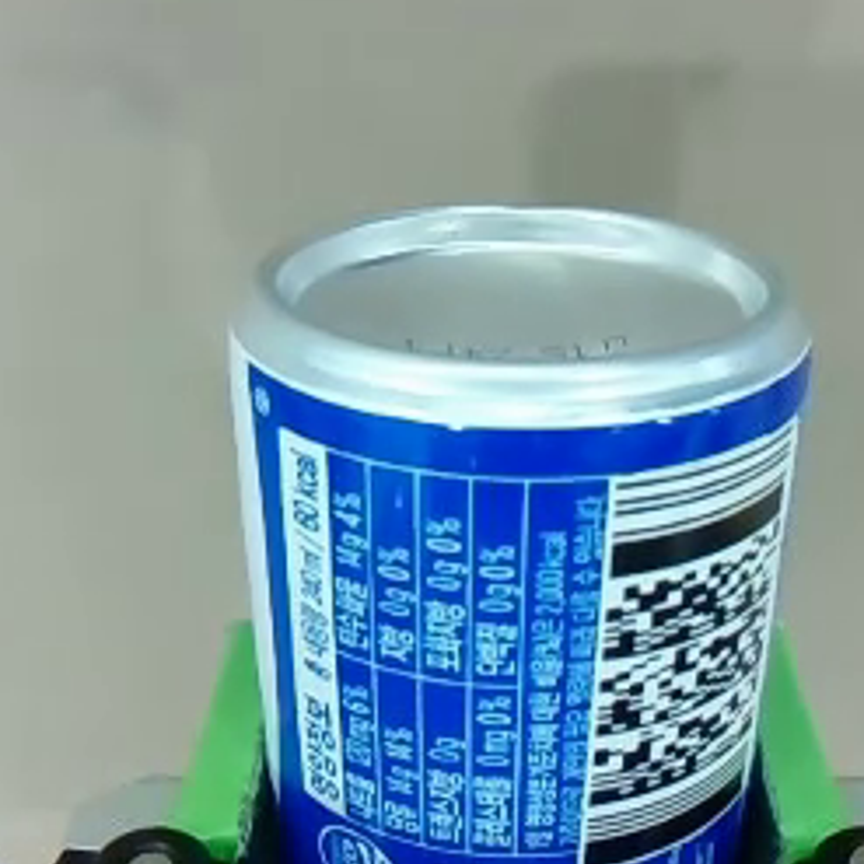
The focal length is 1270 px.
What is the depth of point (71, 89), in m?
0.182
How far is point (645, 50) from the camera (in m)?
0.186
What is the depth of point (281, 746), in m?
0.113
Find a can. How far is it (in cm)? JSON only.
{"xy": [522, 418], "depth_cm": 9.1}
